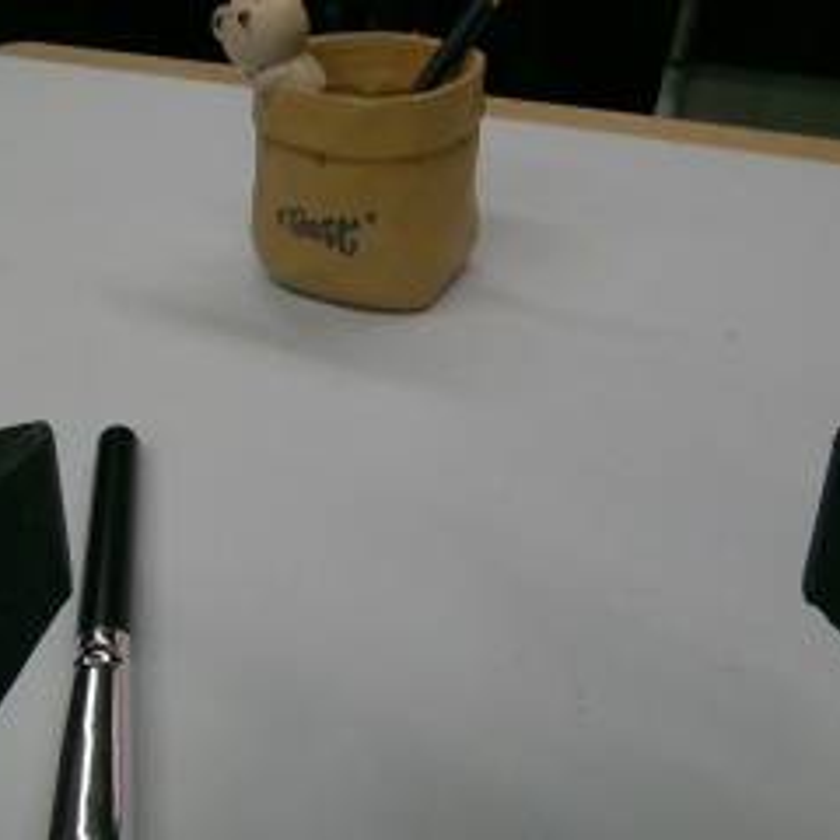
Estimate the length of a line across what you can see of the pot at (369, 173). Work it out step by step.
Real size ≈ 7.5 cm
Edges: (257, 171), (474, 171)
Size in pixels = 474 - 257 = 217 px
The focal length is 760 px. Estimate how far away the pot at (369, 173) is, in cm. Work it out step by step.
Depth = focal length * real size / size in pixels = 760 * 7.5 / 217 = 26.3 cm
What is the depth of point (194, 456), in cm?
22.5
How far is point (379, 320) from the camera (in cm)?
27.8
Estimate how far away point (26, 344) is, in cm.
27.3
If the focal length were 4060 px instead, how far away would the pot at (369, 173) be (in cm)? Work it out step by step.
Depth = focal length * real size / size in pixels = 4060 * 7.5 / 217 = 140.3 cm
